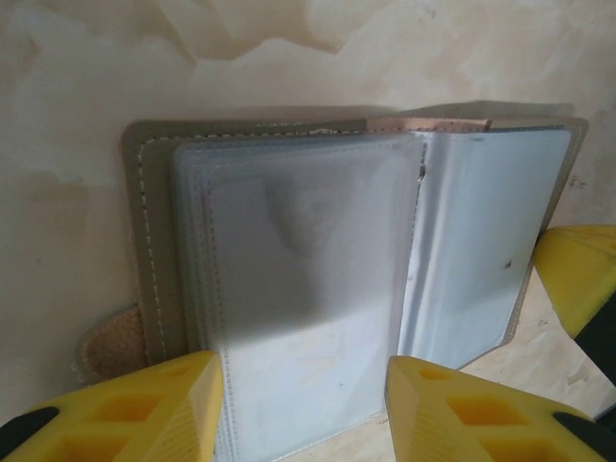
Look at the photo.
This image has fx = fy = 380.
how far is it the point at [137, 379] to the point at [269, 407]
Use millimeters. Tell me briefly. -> Looks like 47 mm.
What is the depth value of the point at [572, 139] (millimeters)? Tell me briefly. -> Maybe 148 mm.
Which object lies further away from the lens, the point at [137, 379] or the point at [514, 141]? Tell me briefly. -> the point at [514, 141]
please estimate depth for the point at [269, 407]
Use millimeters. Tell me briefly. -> 110 mm.
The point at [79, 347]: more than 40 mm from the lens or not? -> Yes.
